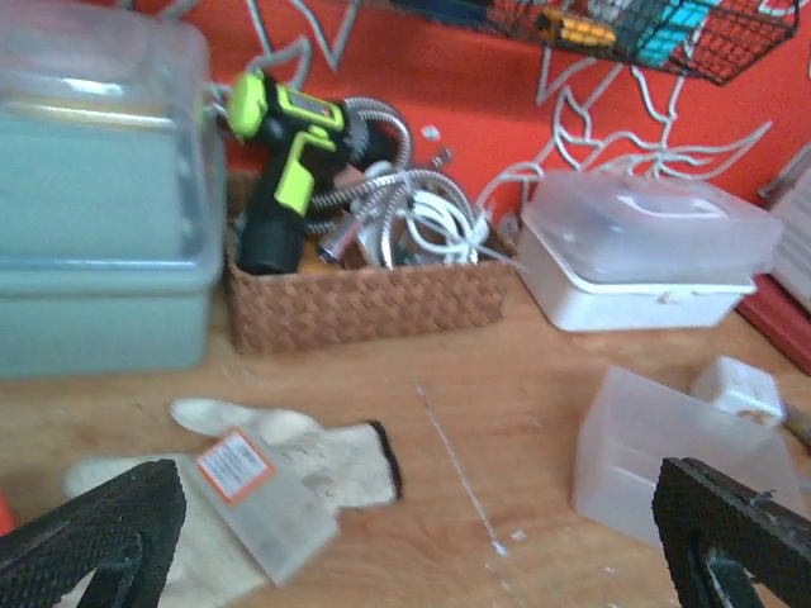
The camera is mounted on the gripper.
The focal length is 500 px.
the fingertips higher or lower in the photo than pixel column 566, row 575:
higher
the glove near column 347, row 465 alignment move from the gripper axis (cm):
left 5.1; down 18.3
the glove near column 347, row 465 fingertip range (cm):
27.6
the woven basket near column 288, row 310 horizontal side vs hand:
left
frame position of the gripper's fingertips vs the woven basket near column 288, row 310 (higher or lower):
lower
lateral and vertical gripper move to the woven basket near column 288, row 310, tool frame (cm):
left 10.5; down 10.1
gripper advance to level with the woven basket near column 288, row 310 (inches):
11.3
